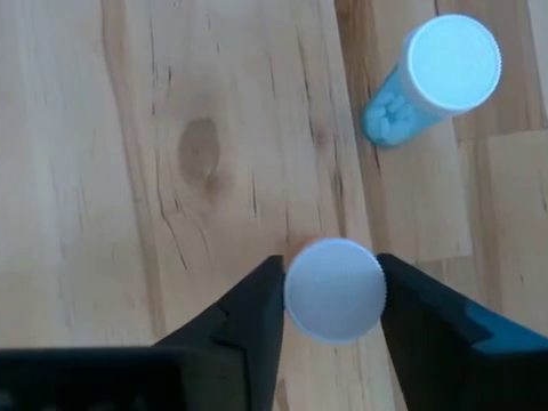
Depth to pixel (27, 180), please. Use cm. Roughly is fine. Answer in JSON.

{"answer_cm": 16}

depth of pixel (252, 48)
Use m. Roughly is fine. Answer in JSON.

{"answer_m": 0.16}

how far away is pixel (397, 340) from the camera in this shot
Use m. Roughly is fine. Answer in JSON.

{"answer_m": 0.09}

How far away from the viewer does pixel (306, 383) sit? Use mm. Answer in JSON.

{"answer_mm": 155}

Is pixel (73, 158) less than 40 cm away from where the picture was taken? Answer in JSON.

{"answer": true}

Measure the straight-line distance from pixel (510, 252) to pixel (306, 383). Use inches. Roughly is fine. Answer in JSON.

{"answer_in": 4}

